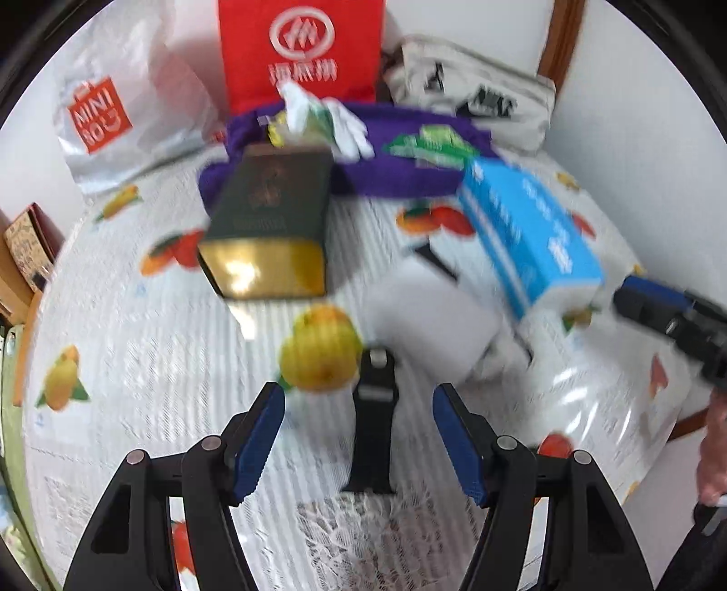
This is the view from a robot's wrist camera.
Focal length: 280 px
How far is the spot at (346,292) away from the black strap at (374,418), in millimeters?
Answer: around 92 millimeters
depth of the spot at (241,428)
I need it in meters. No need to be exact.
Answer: around 0.08 meters
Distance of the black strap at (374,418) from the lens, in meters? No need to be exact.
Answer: around 0.16 meters
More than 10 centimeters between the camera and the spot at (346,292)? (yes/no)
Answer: yes
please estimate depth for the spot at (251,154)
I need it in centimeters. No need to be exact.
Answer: around 19 centimeters
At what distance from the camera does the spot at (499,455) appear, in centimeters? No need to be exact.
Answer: around 7 centimeters
